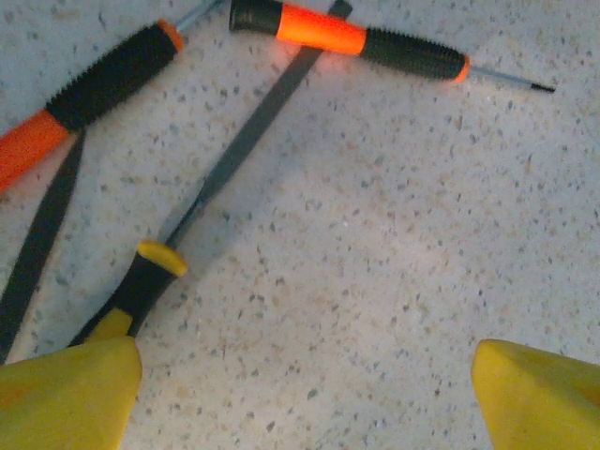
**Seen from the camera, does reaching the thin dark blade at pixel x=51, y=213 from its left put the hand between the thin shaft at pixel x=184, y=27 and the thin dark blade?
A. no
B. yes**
A

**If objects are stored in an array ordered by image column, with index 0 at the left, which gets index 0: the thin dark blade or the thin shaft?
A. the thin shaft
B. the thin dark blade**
B

